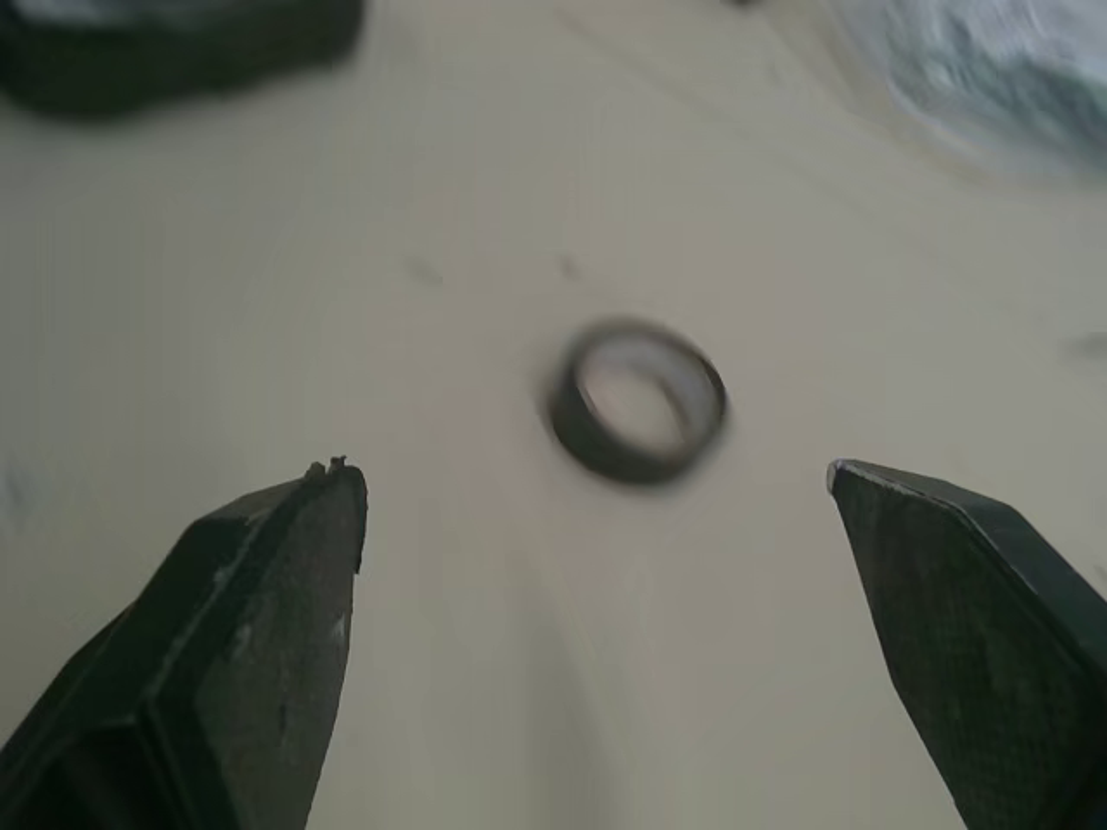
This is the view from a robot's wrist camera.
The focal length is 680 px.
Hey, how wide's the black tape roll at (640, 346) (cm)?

4.9 cm.

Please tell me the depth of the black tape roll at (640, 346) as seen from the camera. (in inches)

8.5 in.

